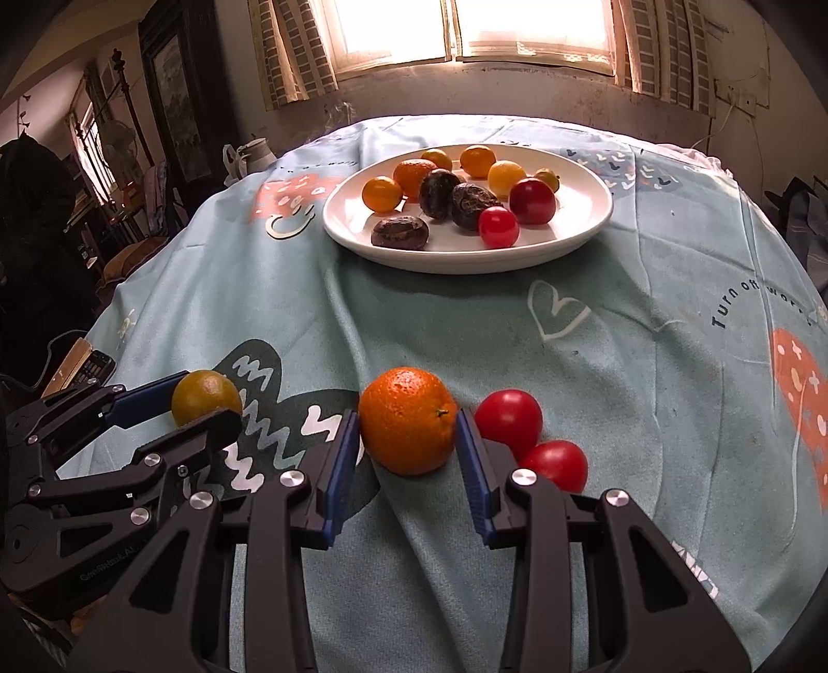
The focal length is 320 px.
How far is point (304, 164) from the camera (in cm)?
47.2
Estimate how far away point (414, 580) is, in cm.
9.9
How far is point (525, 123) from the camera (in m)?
0.478
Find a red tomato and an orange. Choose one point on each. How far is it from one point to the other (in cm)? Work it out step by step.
Red tomato: pixel (559, 461), depth ≈ 10.3 cm
Orange: pixel (407, 410), depth ≈ 11.5 cm
Offset across the image ≈ 6.0 cm
Depth offset = 11.5 − 10.3 = 1.2 cm
Total distance = √(offset across the image² + depth offset²) = √(6.0² + 1.2²) = 6.1 cm
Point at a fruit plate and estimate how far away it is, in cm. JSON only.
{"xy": [582, 214], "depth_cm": 23.0}
